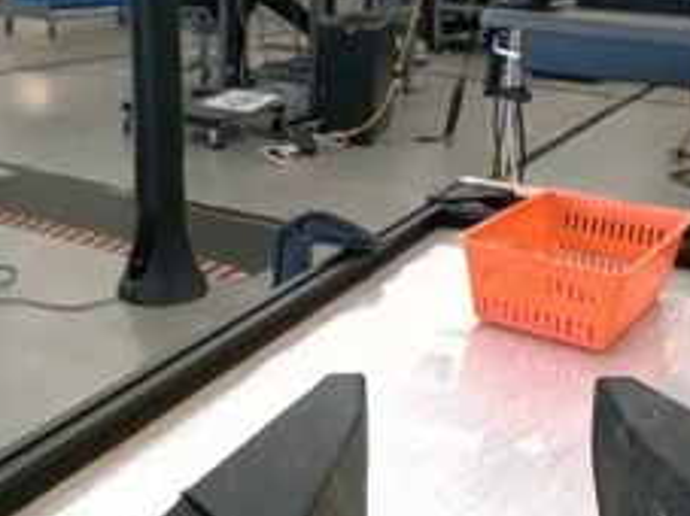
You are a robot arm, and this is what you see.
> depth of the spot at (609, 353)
About 0.6 metres.
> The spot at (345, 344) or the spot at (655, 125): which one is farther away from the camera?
The spot at (655, 125).
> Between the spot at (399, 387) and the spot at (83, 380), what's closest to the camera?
The spot at (399, 387).
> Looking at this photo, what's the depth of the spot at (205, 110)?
About 5.2 metres.
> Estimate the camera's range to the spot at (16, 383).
About 2.5 metres.
